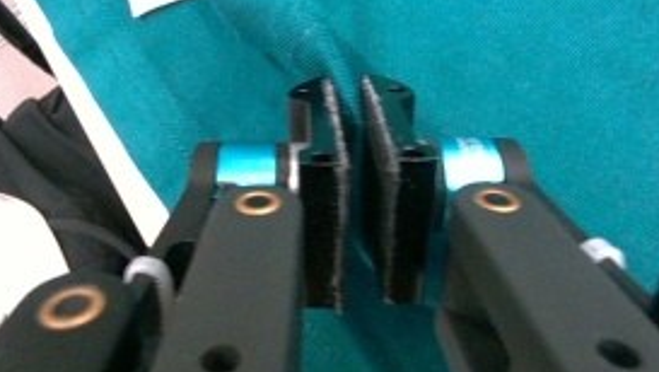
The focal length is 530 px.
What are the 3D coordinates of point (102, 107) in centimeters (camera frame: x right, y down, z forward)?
(-7.3, -2.5, 16.5)

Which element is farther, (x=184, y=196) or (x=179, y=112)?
(x=179, y=112)

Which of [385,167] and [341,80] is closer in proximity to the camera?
[385,167]

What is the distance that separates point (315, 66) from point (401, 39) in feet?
0.097

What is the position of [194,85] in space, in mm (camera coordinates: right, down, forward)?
(-42, -31, 161)

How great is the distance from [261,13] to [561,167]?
89 mm

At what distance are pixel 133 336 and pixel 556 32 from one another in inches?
4.92

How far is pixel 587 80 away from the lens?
13.2cm

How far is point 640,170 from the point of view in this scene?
12.5 centimetres

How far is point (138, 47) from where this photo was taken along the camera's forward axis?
169mm

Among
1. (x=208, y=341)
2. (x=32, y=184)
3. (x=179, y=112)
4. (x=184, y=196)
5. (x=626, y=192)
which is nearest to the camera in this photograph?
(x=208, y=341)

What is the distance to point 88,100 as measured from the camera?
16.9cm

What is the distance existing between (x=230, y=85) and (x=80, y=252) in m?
0.144

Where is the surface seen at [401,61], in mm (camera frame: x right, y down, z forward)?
(20, -35, 147)

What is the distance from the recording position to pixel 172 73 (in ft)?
0.536

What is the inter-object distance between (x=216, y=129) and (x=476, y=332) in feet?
0.329

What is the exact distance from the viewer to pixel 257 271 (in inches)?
2.50

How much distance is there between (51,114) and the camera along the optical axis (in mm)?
321

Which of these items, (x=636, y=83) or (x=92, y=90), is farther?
(x=92, y=90)

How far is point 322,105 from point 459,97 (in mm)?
53

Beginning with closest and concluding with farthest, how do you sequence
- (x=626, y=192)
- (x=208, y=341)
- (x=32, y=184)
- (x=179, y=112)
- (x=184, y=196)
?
(x=208, y=341), (x=184, y=196), (x=626, y=192), (x=179, y=112), (x=32, y=184)

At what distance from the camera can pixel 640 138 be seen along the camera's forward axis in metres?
0.126

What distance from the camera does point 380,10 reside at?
15.1cm
